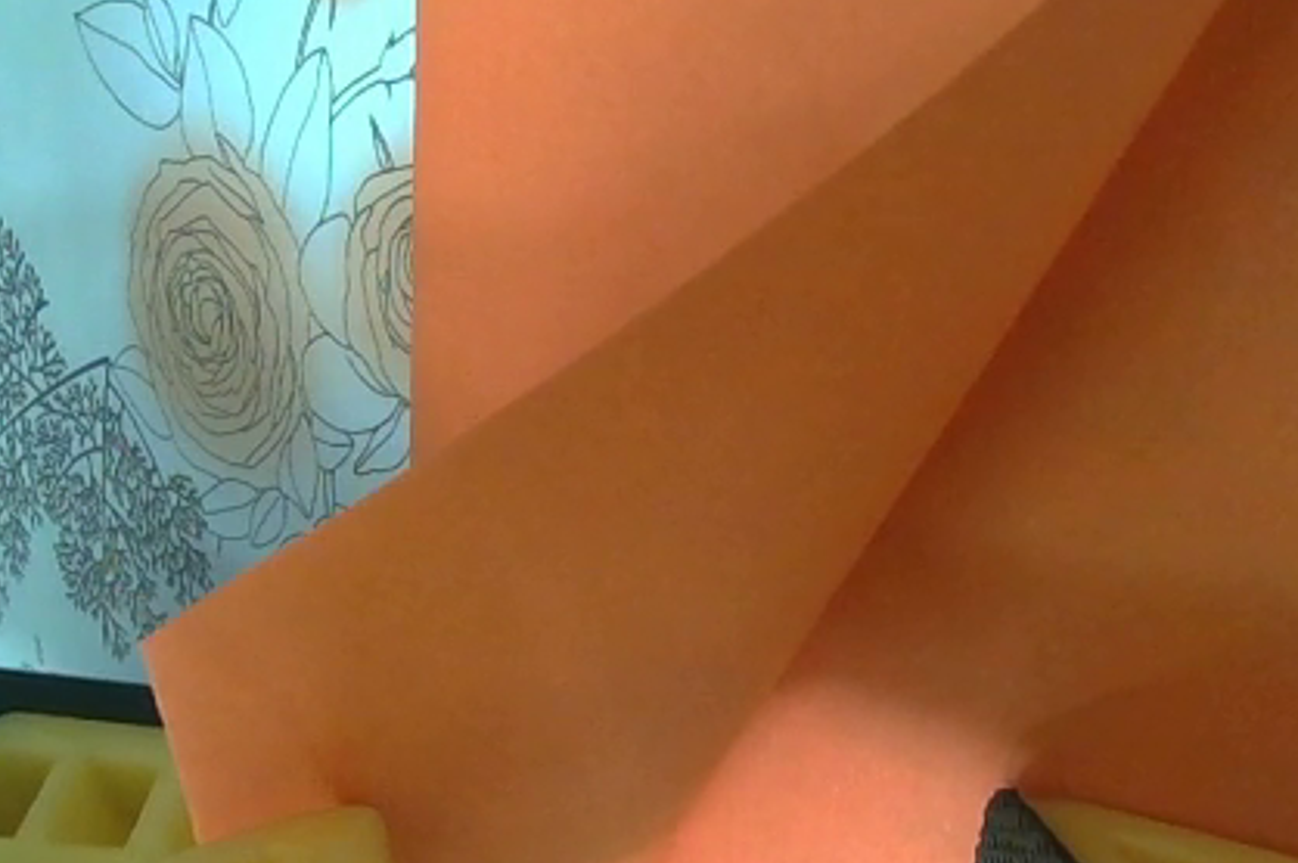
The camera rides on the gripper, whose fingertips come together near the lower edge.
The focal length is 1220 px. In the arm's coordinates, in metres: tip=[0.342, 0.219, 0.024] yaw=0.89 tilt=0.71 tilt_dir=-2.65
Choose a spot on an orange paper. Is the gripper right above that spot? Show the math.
Orange paper: pixel (1044, 175)
Spot straight below the gripper: (802, 782)
Gap right in the picture ≈ 0.021 m
Gap up in the picture ≈ 0.050 m
Picture right, in the arm's axes = (cos(yaw), sin(yaw)) = (cos(0.89), sin(0.89)) = (0.629, 0.777)
Picture up, in the arm's axes = (-sin(yaw), cos(yaw)) = (-0.777, 0.629)
Move = gap right × picture right + gap up × picture up = 0.021 × (0.629, 0.777) + 0.050 × (-0.777, 0.629) = (-0.026, 0.048) m
Target = tip + move = (0.342, 0.219) + (-0.026, 0.048) = (0.316, 0.267) m
Length of the move = √((-0.026)² + 0.048²) = 0.055 m
Lined up (within 0.02 m)? 0.055 ≥ 0.02, so no
